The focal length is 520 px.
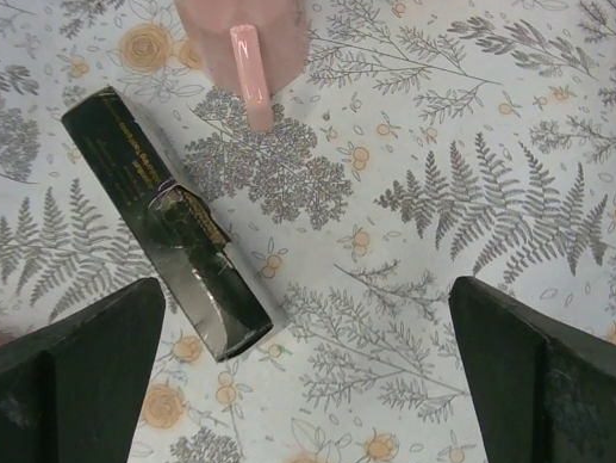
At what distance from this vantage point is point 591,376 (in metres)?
0.08

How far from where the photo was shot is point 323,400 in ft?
1.09

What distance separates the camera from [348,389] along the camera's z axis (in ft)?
1.09

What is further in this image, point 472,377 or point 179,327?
point 179,327

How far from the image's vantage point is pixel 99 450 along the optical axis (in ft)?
0.35

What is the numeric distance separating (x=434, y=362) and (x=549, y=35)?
0.823 ft

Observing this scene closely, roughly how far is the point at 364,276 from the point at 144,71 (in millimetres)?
219

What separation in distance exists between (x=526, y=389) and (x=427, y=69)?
0.31 m

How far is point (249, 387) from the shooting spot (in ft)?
1.10

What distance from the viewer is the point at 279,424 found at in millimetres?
331

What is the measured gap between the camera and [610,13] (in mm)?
376

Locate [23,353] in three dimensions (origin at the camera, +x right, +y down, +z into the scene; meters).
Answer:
(-0.050, 0.021, 0.090)

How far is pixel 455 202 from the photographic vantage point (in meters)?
0.35

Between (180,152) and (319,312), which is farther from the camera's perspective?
(180,152)

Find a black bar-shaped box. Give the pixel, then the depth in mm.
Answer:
(168, 226), 307 mm

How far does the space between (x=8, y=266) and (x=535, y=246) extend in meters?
0.36

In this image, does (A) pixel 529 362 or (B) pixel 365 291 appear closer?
(A) pixel 529 362

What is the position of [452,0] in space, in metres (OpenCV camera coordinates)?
(0.108, -0.172, 0.381)
